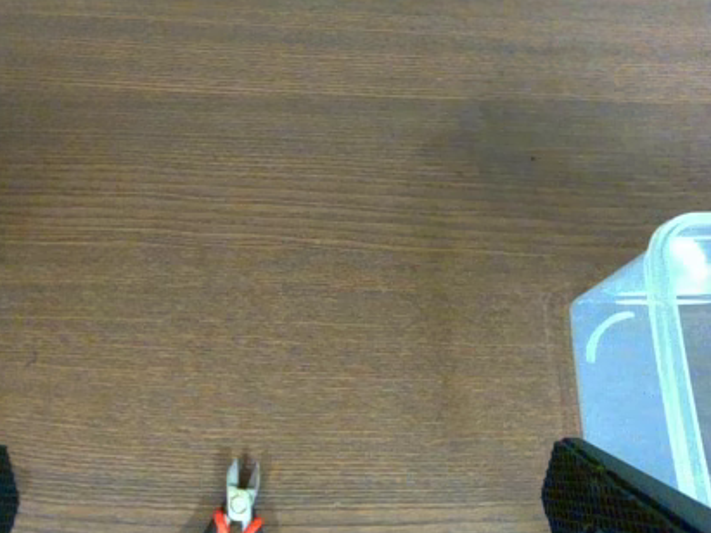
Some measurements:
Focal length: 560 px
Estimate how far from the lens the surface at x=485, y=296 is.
About 33.3 centimetres from the camera.

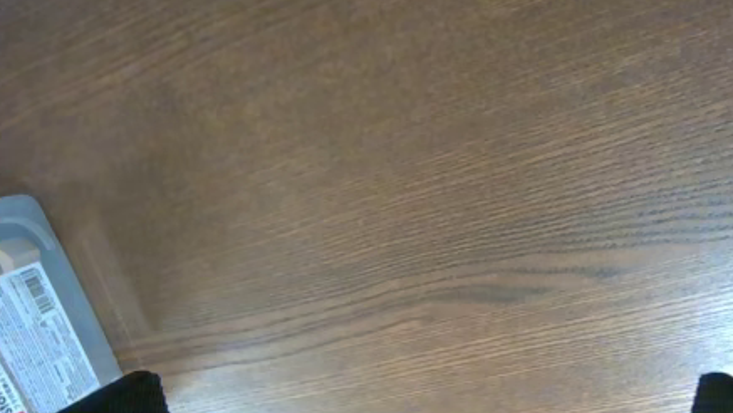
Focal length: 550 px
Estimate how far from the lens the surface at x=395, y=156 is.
About 27.7 centimetres from the camera.

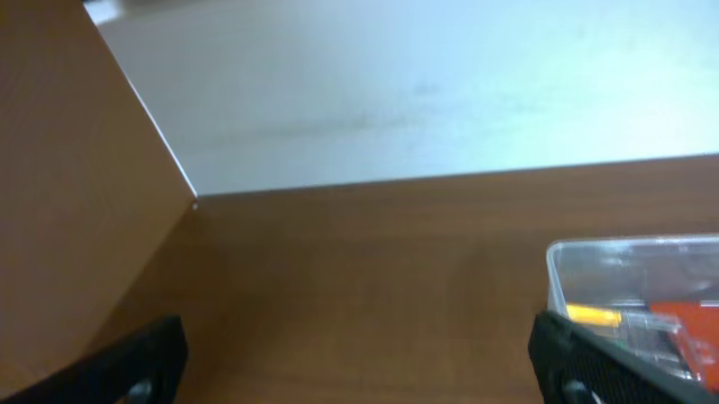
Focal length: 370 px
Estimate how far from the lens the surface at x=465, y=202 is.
About 61.0 centimetres from the camera.

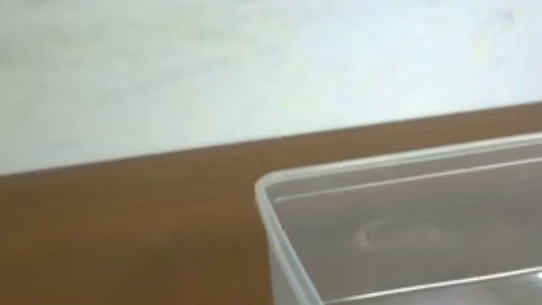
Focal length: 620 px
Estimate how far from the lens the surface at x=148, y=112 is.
About 62.3 centimetres from the camera.

